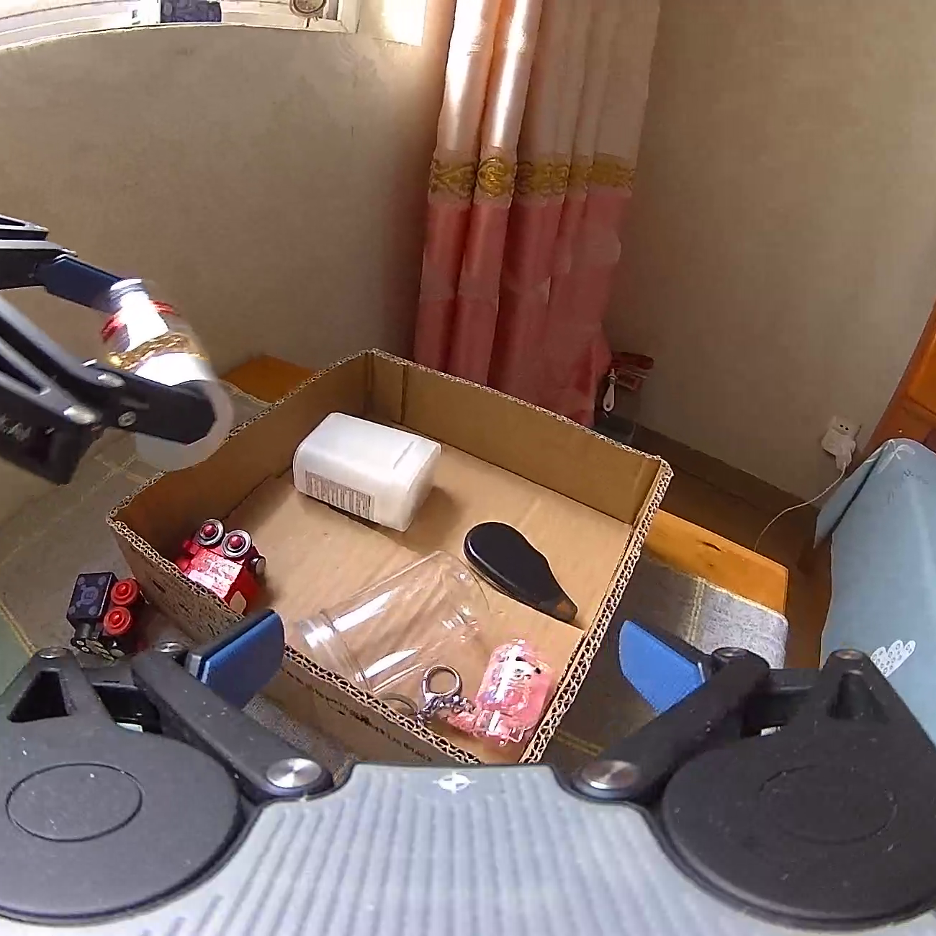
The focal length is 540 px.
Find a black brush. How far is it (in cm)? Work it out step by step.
Position in the image: (515, 569)
Opposite edges: (472, 527), (571, 623)
Size in pixels = √((571 − 472)² + (623 − 527)²) = 138 px
Real size ≈ 8.7 cm
Distance = focal length × real size ÷ size in pixels = 540 × 8.7 ÷ 138 = 34.0 cm
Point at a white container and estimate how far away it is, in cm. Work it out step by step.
Position in the image: (368, 469)
Opposite edges: (347, 512), (379, 423)
Size in pixels = √((379 − 347)² + (512 − 423)²) = 95 px
Real size ≈ 6.4 cm
Distance = focal length × real size ÷ size in pixels = 540 × 6.4 ÷ 95 = 36.4 cm
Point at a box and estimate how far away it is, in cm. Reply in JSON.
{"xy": [543, 498], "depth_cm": 39.3}
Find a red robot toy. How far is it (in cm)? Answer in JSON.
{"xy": [220, 562], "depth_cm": 28.6}
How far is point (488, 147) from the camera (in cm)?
53.6
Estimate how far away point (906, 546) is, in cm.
64.0
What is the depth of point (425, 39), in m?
0.49
